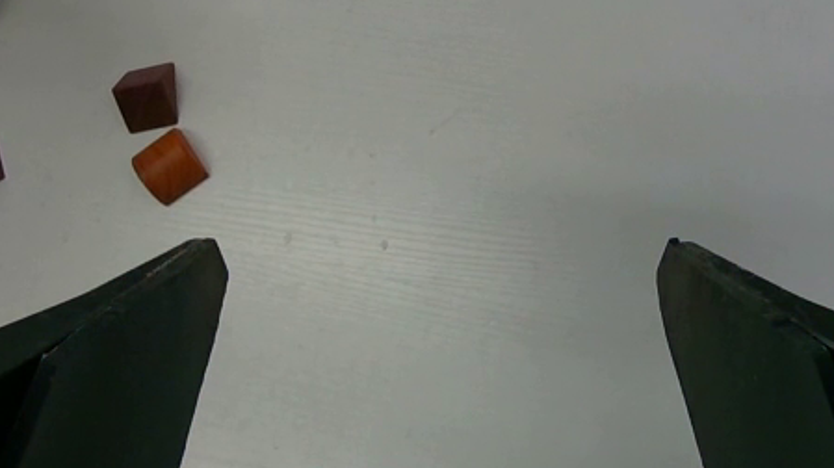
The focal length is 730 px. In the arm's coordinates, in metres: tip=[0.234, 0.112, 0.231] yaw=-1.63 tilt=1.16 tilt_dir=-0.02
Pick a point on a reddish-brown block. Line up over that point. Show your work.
Reddish-brown block: at (147, 91)
Spot straight below the gripper: (482, 331)
Gap right in the picture ≈ -0.184 m
Gap up in the picture ≈ 0.129 m
Picture right, in the arm's axes = (cos(yaw), sin(yaw)) = (cos(-1.63), sin(-1.63)) = (-0.059, -0.998)
Picture up, in the arm's axes = (-sin(yaw), cos(yaw)) = (0.998, -0.059)
Move = gap right * picture right + gap up * picture up = -0.184 * (-0.059, -0.998) + 0.129 * (0.998, -0.059) = (0.140, 0.176) m
New position = tip + move = (0.234, 0.112) + (0.140, 0.176) = (0.374, 0.288) m
Distance to move = sqrt(0.140^2 + 0.176^2) = 0.225 m
Lined up already (within 0.02 m)? 0.225 >= 0.02, so no
